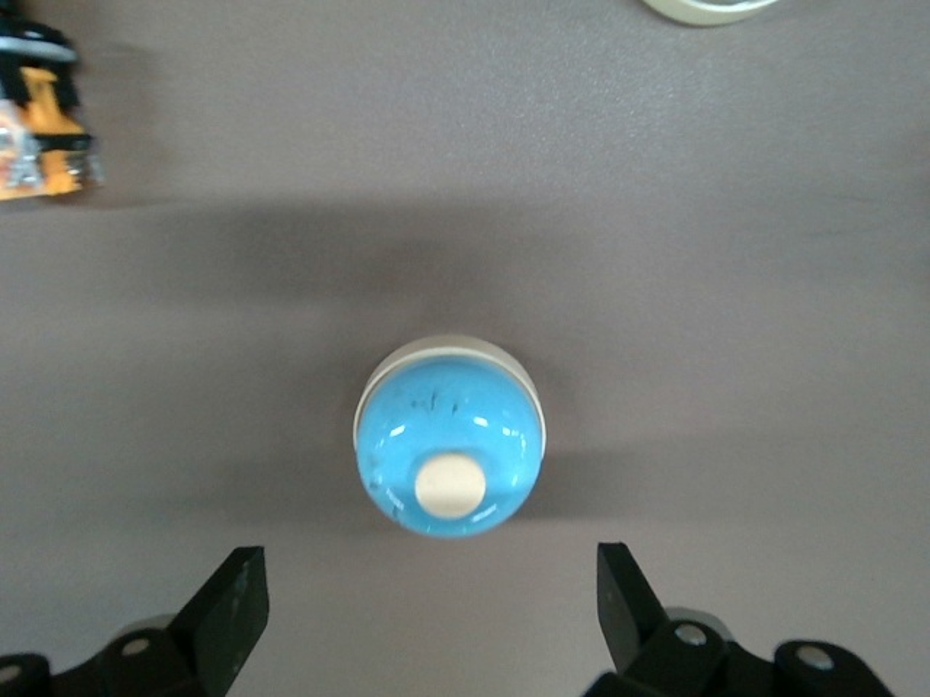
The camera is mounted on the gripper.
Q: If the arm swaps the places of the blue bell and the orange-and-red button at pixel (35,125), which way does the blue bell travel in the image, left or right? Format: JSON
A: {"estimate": "left"}
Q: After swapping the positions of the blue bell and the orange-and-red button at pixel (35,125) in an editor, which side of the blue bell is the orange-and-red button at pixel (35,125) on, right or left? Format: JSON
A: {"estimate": "right"}
